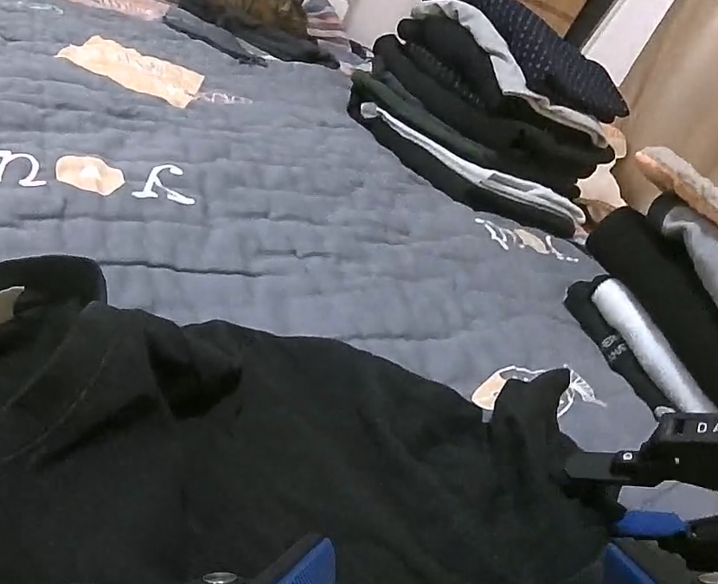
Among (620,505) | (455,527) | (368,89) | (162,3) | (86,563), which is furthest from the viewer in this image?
(162,3)

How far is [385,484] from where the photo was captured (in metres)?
0.290

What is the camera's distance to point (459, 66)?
2.949 ft

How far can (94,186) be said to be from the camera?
1.500 feet

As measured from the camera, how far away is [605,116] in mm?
932

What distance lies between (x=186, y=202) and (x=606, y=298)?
0.415 meters

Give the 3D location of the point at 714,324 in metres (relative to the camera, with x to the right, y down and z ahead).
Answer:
(0.317, 0.021, 0.518)

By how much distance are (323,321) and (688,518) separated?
26.4 centimetres

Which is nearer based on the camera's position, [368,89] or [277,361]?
[277,361]

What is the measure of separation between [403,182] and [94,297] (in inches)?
21.47

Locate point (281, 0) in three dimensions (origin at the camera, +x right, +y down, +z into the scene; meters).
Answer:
(-0.196, -0.666, 1.367)

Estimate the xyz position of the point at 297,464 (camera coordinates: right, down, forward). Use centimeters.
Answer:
(-2.9, 7.5, 28.0)

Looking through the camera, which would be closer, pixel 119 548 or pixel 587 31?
pixel 119 548

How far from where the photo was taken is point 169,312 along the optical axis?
1.235 ft

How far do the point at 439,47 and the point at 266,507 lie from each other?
0.834m

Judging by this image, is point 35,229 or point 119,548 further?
point 35,229

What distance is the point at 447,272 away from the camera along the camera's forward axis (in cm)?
59.6

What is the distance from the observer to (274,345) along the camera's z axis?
1.125 feet

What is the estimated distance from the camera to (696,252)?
540 mm

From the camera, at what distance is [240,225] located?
0.507 m

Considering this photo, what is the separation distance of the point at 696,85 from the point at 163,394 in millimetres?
1697

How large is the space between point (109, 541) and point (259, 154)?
1.660 feet

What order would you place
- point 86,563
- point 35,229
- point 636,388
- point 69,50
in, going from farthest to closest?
1. point 69,50
2. point 636,388
3. point 35,229
4. point 86,563
